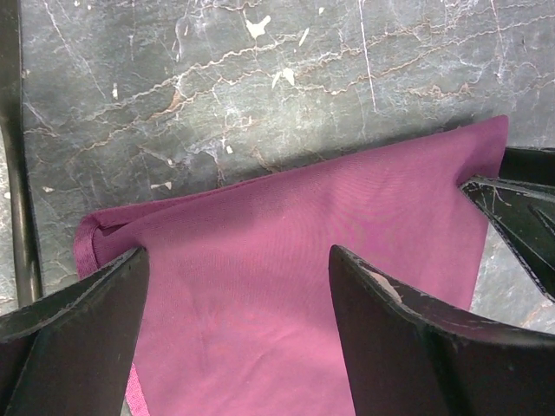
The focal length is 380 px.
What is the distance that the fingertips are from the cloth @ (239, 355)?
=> 9.5 centimetres.
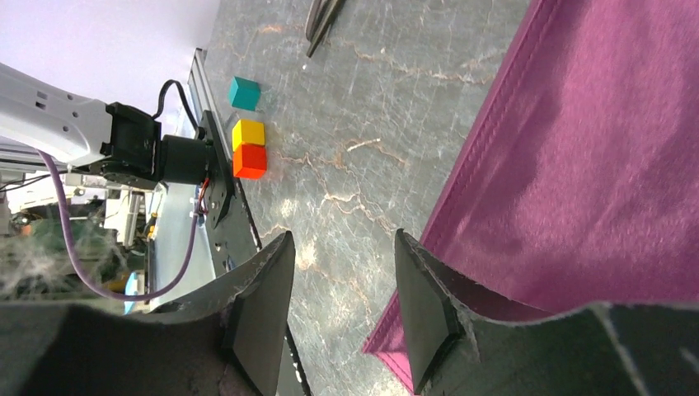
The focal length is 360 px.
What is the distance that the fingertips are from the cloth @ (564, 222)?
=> 8.3 centimetres.
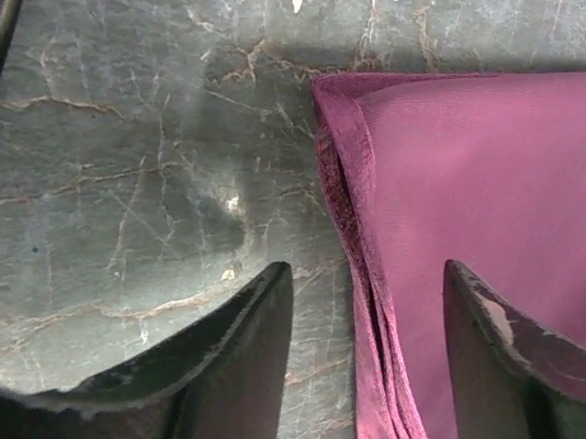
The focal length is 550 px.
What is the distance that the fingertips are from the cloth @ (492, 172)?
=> 7.4 centimetres.
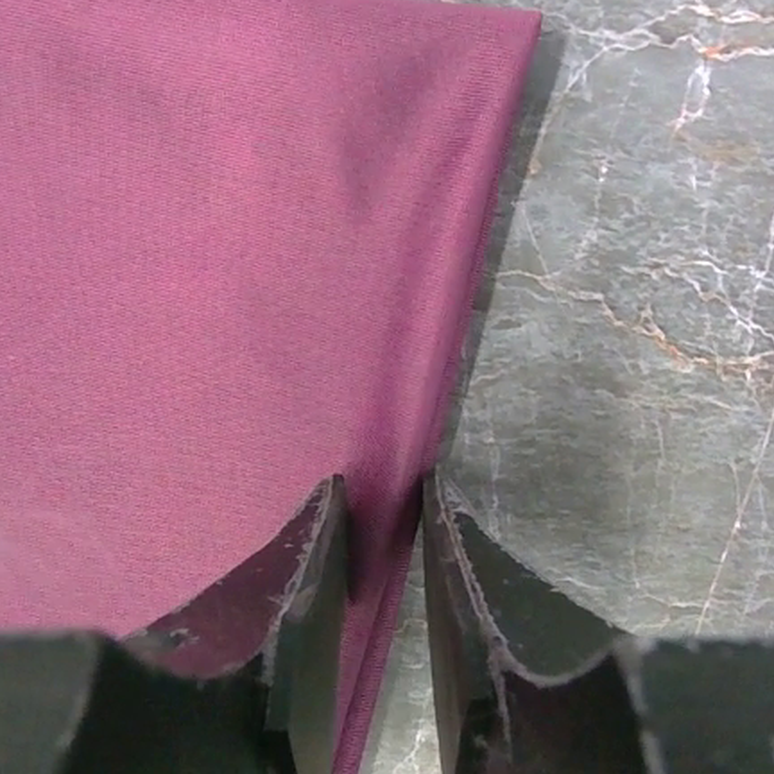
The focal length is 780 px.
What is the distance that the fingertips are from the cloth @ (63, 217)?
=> 8.5 centimetres.
